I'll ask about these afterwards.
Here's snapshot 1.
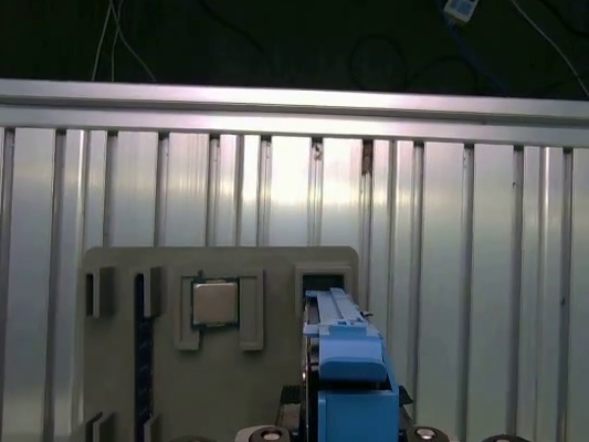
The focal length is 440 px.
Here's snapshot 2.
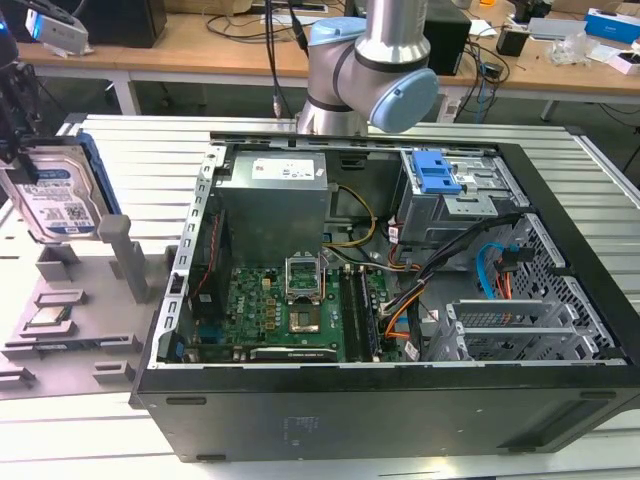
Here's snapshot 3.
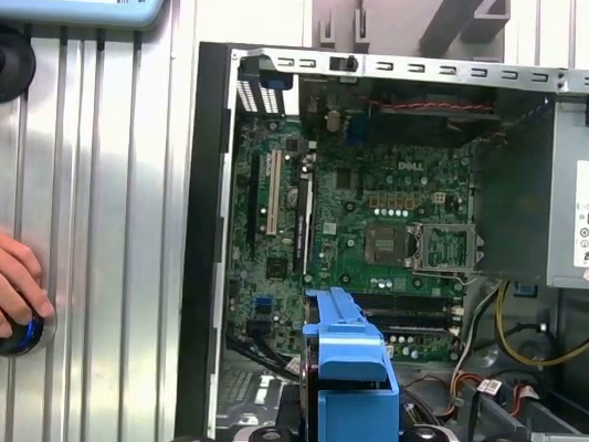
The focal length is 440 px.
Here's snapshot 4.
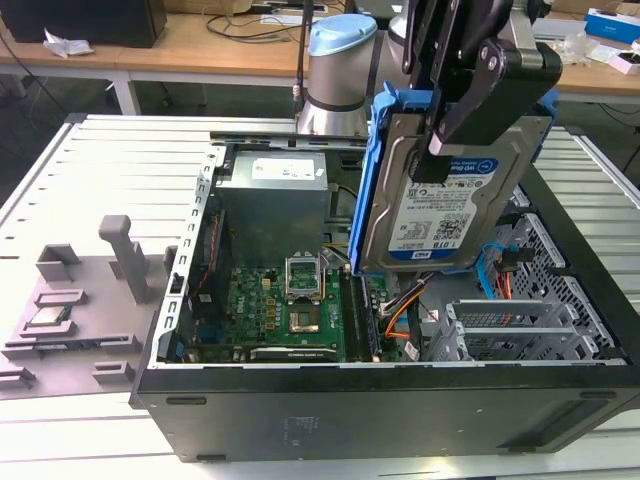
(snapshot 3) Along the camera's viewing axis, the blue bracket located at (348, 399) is 11.2cm out.
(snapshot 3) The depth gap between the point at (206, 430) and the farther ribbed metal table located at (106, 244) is 18.4cm.
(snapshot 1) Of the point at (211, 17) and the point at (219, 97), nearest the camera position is the point at (219, 97).
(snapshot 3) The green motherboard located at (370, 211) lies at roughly 45.4cm from the camera.
